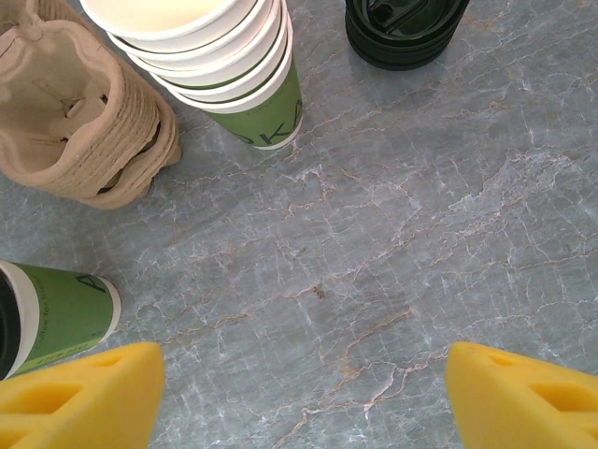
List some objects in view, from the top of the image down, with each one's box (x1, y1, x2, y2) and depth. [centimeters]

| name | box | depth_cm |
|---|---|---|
| stacked paper cups | [81, 0, 303, 150] | 18.0 |
| black plastic lid | [346, 0, 469, 70] | 26.8 |
| green paper cup | [171, 45, 304, 150] | 25.1 |
| green paper cup | [0, 261, 121, 379] | 23.6 |
| black plastic lid | [0, 272, 21, 380] | 21.0 |

